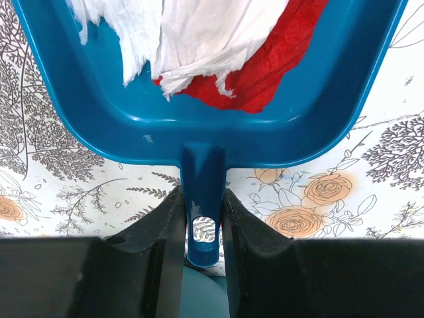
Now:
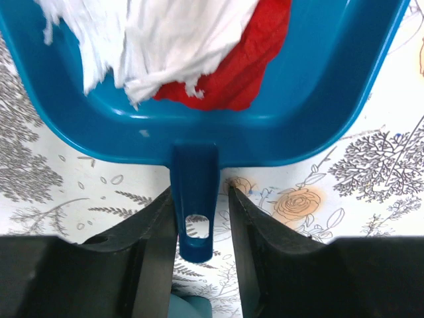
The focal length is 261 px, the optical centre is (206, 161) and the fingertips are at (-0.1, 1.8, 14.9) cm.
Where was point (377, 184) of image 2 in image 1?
[414, 171]
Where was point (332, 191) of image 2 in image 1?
[364, 177]
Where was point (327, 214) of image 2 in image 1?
[358, 201]
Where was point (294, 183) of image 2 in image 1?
[326, 168]
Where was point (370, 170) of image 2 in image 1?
[406, 156]
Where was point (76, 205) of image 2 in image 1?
[115, 185]
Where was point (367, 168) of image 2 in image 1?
[403, 154]
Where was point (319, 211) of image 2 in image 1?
[350, 196]
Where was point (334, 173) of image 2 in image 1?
[367, 159]
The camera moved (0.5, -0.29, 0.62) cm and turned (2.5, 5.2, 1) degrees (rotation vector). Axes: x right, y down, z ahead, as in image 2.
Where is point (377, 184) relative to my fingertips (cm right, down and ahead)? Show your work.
Same point in image 1: (414, 171)
Lens distortion: small
Without the rotation = (414, 171) rotated by (-2.5, -5.2, -1) degrees = (378, 178)
Parallax in y = 178 − 184 = -6 px, too small to triangulate
Depth by eye ≈ 14.4 cm
Right of the camera ≈ 9.6 cm
Down from the camera ≈ 1.3 cm
From the fingertips = (right, down, depth) − fingertips = (9.6, 1.3, 14.4) − (-0.1, 1.8, 14.9) = (9.7, -0.5, -0.5) cm
Between the fingers? no
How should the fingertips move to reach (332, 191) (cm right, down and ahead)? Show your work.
Same point in image 1: (364, 177)
Lens distortion: small
Without the rotation = (364, 177) rotated by (-2.5, -5.2, -1) degrees = (334, 185)
Parallax in y = 185 − 191 = -6 px, too small to triangulate
Depth by eye ≈ 14.9 cm
Right of the camera = (x − centre x) × depth ÷ focal length = (332 − 206) × 14.9 ÷ 261 = 7.2 cm
Down from the camera = (y − centre y) × depth ÷ focal length = (191 − 161) × 14.9 ÷ 261 = 1.7 cm
From the fingertips = (right, down, depth) − fingertips = (7.2, 1.7, 14.9) − (-0.1, 1.8, 14.9) = (7.3, -0.1, 0.0) cm
Between the fingers? no
